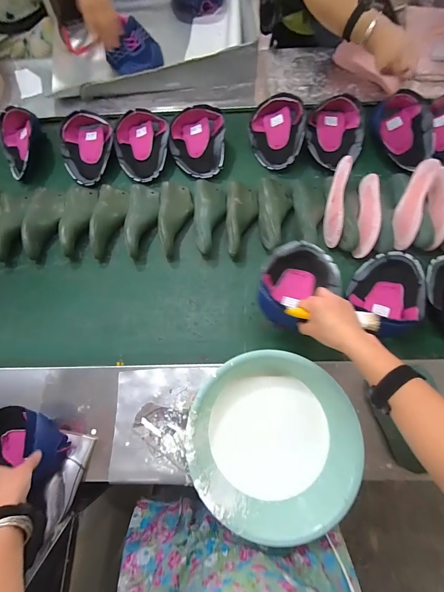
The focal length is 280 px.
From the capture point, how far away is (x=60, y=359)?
0.75m

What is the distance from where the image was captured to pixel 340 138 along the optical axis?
2.653 feet

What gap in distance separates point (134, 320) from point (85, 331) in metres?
0.16

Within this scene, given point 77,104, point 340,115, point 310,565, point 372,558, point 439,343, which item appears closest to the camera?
point 310,565

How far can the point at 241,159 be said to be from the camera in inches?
33.18

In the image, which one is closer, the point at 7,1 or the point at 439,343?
the point at 439,343

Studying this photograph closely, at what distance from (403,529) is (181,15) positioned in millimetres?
2065

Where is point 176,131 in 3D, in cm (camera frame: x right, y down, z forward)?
(-13.7, -49.3, 84.7)

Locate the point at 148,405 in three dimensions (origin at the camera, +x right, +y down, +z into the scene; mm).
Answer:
(-166, 249, 639)

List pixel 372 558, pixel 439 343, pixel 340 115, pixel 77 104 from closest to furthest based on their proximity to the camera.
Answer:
pixel 439 343 → pixel 340 115 → pixel 77 104 → pixel 372 558

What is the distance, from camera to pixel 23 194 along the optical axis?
835 mm

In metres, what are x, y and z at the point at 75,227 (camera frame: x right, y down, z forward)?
(-0.396, -0.183, 0.761)

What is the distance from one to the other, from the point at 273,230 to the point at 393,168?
41.1 cm

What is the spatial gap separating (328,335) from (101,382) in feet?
1.70

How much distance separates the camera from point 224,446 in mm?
593

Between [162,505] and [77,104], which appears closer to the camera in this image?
[162,505]

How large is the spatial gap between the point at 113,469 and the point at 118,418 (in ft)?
0.33

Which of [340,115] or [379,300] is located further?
[340,115]

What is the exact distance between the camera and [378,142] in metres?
0.81

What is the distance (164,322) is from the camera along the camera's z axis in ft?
2.37

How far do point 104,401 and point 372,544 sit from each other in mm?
1260

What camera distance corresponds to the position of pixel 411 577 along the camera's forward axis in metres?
1.07

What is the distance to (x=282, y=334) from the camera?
68.4 centimetres
